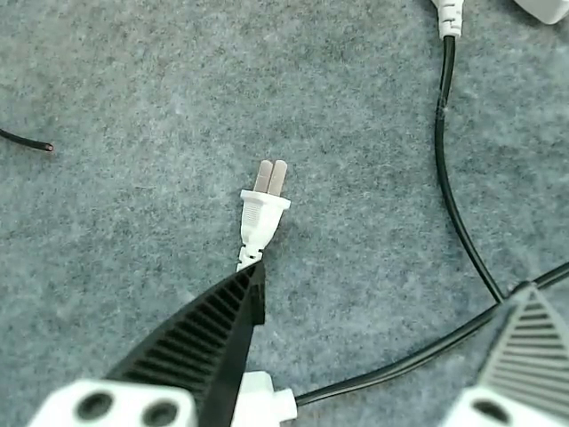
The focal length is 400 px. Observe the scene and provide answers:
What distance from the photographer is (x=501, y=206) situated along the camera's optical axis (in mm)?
171

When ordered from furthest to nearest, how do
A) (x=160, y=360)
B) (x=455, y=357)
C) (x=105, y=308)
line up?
(x=105, y=308)
(x=455, y=357)
(x=160, y=360)

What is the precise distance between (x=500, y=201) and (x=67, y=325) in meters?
0.199

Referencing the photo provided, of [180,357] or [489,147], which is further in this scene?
[489,147]

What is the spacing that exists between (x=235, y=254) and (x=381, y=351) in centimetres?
7.5

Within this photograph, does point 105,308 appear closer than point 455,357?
No

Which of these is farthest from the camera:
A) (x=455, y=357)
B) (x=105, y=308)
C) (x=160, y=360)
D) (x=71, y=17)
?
(x=71, y=17)

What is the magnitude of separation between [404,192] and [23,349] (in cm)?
18.7

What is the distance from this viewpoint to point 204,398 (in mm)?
78

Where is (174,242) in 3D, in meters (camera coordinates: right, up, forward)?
(-0.050, -0.013, 0.185)

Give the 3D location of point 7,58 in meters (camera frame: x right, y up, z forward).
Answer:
(-0.149, 0.084, 0.216)

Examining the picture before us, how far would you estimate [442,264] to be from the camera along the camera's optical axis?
0.169 meters

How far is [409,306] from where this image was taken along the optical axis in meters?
0.168

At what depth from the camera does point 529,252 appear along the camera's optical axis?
166 millimetres

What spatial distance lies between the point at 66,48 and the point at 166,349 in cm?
19.3

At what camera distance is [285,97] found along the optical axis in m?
0.192

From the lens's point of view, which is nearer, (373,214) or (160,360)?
(160,360)

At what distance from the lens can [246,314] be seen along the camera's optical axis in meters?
0.111

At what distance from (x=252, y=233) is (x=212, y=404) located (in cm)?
9.3

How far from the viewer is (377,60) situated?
19.0cm

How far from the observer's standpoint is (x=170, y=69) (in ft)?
0.665

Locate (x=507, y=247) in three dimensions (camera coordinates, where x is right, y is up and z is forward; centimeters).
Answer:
(9.3, -1.4, 16.7)

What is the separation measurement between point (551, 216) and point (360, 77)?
102 millimetres
